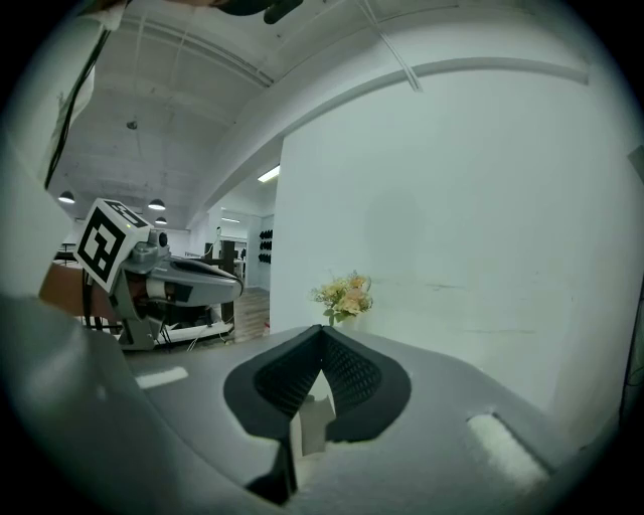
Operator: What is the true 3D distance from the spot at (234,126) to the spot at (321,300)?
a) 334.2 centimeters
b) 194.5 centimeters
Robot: a
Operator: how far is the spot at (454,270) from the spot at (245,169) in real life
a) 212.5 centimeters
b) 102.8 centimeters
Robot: a
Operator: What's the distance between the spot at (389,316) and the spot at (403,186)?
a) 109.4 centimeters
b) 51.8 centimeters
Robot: b
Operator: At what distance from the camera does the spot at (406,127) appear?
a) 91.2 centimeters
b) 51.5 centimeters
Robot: b
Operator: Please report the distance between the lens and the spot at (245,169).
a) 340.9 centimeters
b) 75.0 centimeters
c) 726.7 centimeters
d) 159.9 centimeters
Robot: d
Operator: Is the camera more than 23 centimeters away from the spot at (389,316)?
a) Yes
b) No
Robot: a
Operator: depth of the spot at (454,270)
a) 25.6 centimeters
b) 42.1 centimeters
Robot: b
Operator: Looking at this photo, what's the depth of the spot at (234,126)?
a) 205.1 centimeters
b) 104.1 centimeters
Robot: a
